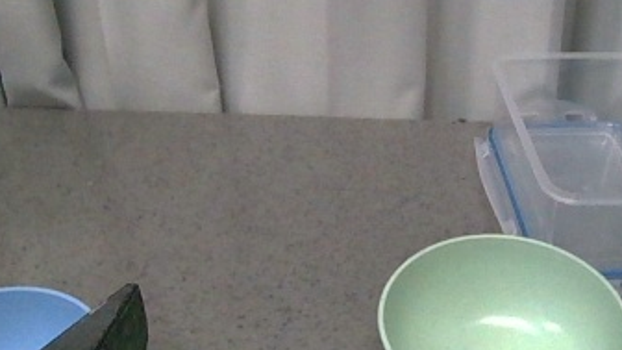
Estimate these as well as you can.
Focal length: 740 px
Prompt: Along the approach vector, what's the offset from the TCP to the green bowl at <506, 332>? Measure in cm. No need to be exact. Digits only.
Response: 25

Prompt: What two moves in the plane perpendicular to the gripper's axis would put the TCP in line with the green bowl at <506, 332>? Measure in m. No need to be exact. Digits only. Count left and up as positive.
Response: -0.07, -0.25

